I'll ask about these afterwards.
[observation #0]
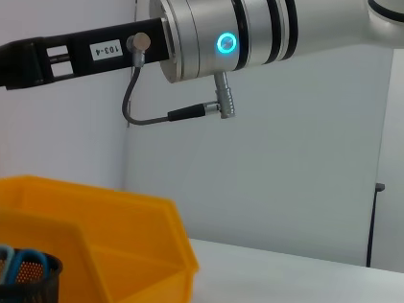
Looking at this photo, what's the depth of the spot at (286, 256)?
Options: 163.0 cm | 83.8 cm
83.8 cm
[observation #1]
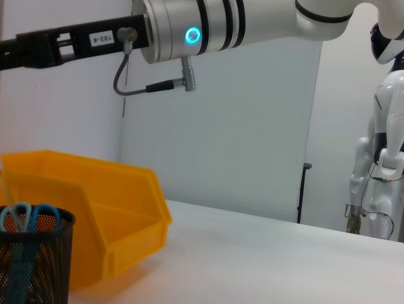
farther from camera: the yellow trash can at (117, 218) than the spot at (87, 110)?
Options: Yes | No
No
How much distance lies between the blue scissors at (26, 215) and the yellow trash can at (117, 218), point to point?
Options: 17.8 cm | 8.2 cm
17.8 cm
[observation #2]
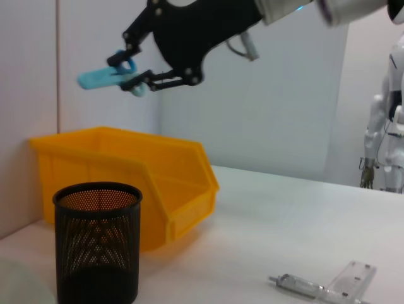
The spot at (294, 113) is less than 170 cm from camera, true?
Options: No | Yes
Yes
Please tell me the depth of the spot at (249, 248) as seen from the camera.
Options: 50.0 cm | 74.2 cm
50.0 cm
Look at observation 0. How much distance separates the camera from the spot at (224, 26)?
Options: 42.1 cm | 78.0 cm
42.1 cm
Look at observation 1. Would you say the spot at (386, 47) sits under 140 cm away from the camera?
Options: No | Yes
No
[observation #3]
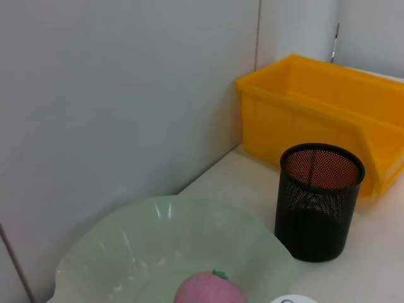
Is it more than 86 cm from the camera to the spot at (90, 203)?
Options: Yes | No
No
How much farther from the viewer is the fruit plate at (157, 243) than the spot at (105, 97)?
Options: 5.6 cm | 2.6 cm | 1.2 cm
5.6 cm
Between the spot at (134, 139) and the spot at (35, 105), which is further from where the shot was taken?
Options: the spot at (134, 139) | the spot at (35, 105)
the spot at (134, 139)
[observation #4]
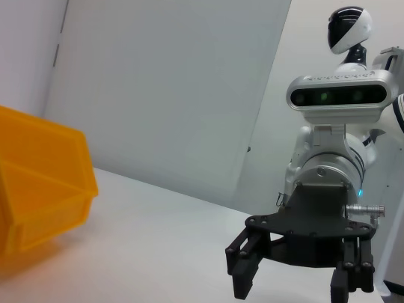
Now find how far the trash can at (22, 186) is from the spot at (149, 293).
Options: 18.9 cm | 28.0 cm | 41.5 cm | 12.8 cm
18.9 cm
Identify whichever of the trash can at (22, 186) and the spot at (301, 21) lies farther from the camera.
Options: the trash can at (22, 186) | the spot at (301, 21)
the spot at (301, 21)
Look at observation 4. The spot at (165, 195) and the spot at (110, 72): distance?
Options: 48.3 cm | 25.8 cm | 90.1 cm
25.8 cm
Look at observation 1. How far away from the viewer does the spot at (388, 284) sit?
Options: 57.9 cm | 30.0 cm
57.9 cm
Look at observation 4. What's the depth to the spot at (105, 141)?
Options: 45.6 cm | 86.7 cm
86.7 cm
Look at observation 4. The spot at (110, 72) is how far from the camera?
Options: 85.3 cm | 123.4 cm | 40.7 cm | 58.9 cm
85.3 cm
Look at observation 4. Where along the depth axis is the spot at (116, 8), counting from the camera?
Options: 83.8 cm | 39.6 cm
83.8 cm
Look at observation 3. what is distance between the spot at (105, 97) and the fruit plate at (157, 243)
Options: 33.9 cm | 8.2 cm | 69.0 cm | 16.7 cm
16.7 cm
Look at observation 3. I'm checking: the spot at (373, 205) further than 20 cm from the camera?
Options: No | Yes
Yes
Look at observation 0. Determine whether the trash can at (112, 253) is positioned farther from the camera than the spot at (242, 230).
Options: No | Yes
No
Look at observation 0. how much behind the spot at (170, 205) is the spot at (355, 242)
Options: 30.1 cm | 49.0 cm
30.1 cm
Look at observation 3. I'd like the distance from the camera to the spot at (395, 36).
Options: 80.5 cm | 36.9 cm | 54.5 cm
80.5 cm
